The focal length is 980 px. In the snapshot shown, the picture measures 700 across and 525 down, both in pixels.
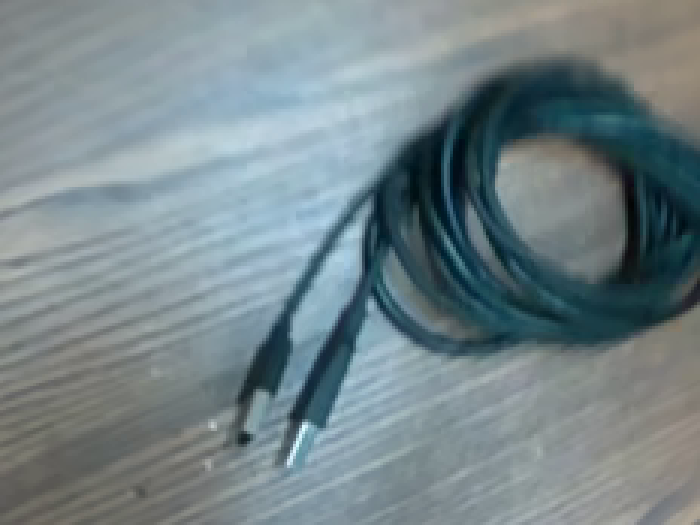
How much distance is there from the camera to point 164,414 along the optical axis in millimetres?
292

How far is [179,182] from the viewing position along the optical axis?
0.978 feet

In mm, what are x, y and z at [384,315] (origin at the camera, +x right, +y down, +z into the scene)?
(11, 15, 304)

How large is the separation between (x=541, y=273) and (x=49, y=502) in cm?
15.2

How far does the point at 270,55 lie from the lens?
305mm

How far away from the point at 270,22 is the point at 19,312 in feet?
0.370

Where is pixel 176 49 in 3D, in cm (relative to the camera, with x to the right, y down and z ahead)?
(-5.3, -6.6, 30.2)

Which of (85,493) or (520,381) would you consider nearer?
(85,493)

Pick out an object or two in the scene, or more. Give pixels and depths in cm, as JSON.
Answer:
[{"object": "coil", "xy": [550, 206], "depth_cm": 31.5}]

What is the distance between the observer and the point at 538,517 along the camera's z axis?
1.001 feet

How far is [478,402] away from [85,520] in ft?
0.382

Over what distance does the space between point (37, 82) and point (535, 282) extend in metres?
0.159

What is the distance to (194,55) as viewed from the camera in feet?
0.991

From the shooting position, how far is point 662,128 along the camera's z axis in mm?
305

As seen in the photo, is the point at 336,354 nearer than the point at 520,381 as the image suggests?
Yes

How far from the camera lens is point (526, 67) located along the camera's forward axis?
12.49 inches

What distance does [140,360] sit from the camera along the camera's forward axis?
29.3cm
